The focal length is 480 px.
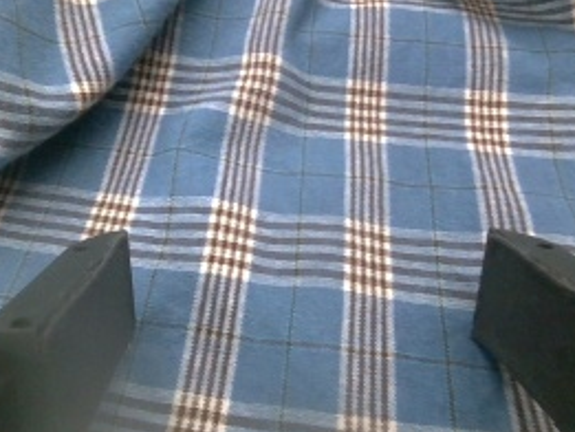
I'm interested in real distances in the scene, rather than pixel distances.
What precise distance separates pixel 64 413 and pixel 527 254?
0.255ft

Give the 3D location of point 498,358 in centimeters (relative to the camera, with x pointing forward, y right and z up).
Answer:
(9.2, 4.0, -2.7)

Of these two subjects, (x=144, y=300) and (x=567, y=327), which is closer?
(x=567, y=327)

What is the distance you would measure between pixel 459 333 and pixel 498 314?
0.01m

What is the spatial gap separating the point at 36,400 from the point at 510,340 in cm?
7.9

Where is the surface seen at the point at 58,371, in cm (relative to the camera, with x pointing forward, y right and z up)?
(6.2, -3.1, -2.1)

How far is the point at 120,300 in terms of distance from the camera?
0.09 m

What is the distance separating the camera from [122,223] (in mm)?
120

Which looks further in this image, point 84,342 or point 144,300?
point 144,300

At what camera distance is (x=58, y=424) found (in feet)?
0.20

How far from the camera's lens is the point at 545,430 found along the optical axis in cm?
9.2

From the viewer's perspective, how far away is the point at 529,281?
0.274 feet

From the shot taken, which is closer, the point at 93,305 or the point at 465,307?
the point at 93,305

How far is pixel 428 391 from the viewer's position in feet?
0.36

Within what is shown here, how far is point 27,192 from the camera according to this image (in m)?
0.13

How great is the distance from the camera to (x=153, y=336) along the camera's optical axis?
98 mm
